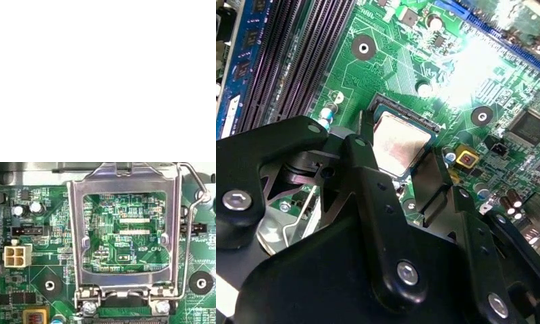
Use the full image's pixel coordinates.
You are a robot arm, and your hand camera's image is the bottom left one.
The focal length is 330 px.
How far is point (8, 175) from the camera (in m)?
0.170
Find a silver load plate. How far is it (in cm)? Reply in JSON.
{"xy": [124, 179], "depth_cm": 13.9}
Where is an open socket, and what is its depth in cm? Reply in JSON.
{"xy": [127, 322], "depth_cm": 15.9}
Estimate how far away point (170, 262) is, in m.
0.159
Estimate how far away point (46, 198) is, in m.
0.164
